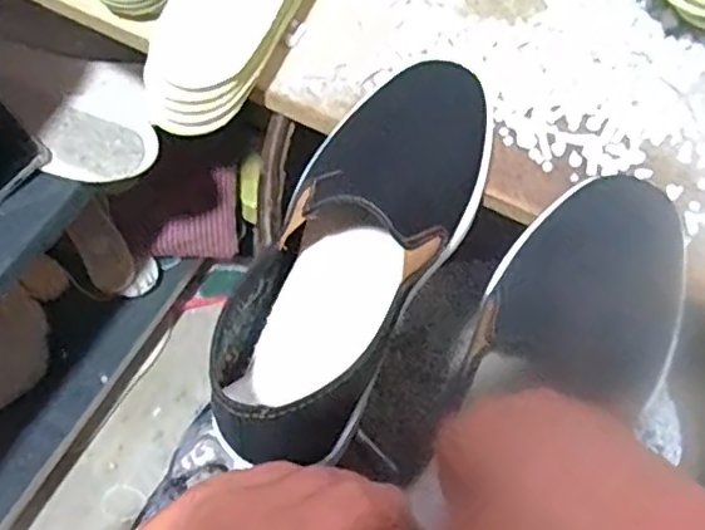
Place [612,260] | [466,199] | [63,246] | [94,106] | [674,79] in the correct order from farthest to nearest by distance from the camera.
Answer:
[63,246] > [94,106] > [674,79] > [466,199] > [612,260]

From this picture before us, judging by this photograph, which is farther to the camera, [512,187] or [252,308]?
[512,187]

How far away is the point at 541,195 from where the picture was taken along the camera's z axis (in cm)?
42.2

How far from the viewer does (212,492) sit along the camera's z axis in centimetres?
24.9

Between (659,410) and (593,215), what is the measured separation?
67.8cm

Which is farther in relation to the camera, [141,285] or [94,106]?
[141,285]

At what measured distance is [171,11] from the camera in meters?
0.441

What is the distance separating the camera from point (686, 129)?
1.415ft

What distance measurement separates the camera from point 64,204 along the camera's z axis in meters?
0.687

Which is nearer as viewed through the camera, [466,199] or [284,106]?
[466,199]

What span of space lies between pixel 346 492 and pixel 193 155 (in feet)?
2.375

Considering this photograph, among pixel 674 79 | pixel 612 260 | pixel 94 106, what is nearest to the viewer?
pixel 612 260

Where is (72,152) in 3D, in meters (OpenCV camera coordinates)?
(-0.274, -0.110, 0.685)

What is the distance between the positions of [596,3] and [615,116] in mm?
94

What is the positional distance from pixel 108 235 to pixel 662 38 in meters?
0.703

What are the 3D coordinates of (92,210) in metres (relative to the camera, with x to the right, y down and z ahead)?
(-0.326, -0.068, 0.878)

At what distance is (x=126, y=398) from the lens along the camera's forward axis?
1012mm

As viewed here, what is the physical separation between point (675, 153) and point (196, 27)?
1.018 ft

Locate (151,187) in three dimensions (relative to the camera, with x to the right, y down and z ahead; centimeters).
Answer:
(-26.1, -10.0, 90.7)

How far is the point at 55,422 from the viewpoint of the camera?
916 millimetres

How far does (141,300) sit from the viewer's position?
0.961 m

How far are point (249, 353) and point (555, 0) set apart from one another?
317mm

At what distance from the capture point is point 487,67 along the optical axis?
454mm
